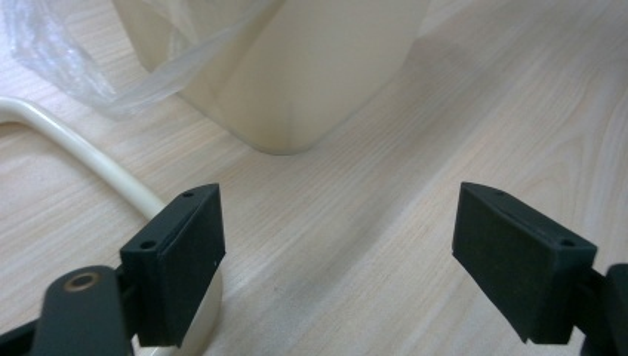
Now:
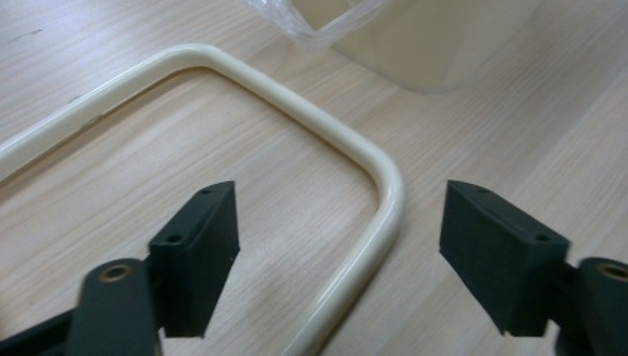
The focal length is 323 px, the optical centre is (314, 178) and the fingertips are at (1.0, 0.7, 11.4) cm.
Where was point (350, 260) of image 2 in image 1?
out of view
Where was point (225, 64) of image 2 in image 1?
[37, 122]
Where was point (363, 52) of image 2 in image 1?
[211, 109]
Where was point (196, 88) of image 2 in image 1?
[9, 146]
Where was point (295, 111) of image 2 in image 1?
[111, 182]
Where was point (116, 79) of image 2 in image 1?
out of view
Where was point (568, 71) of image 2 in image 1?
[424, 132]
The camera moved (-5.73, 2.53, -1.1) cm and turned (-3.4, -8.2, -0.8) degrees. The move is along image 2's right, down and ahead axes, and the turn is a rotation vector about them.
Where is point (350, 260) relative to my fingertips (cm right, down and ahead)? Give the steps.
In image 1: out of view, so can't triangulate
Estimated depth ≈ 12.4 cm
Right of the camera = (x - centre x) · depth / focal length = (350 - 314) · 12.4 / 323 = 1.4 cm
Down from the camera = (y - centre y) · depth / focal length = (260 - 178) · 12.4 / 323 = 3.1 cm
Offset = (right, down, depth) - fingertips = (1.4, 3.1, 12.4) - (1.0, 0.7, 11.4) = (0.4, 2.4, 1.0) cm
Between the fingers? no
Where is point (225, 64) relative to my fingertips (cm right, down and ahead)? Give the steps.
In image 1: (37, 122)
Lens distortion: small
With the camera's turn undone = (37, 122) rotated by (3.4, 8.2, 0.8) degrees = (107, 106)
Disparity in x = 107 - 225 = -118 px
Pixels from centre = 107 - 314 = -207 px
Depth = (focal length · move right - pixels from centre · move ahead) / disparity = (323 · (-5.73) - (-207) · (-1.1)) / (-118) = (-1850.79 - 227.7) / (-118) = -2078.49 / (-118) = 17.6 cm
Right of the camera = (x - centre x) · depth / focal length = (225 - 314) · 17.6 / 323 = -4.8 cm
Down from the camera = (y - centre y) · depth / focal length = (64 - 178) · 17.6 / 323 = -6.2 cm
Offset = (right, down, depth) - fingertips = (-4.8, -6.2, 17.6) - (1.0, 0.7, 11.4) = (-5.8, -6.9, 6.2) cm
Between the fingers? no
